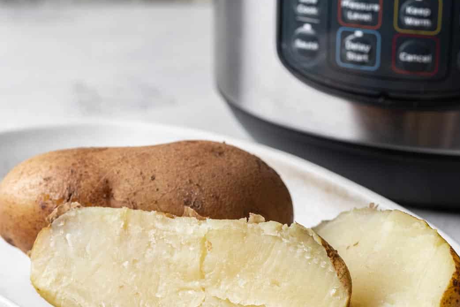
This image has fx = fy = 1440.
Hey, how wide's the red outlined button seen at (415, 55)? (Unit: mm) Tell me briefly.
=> 22 mm, roughly.
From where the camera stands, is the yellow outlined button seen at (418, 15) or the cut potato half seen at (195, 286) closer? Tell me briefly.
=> The cut potato half is closer to the camera.
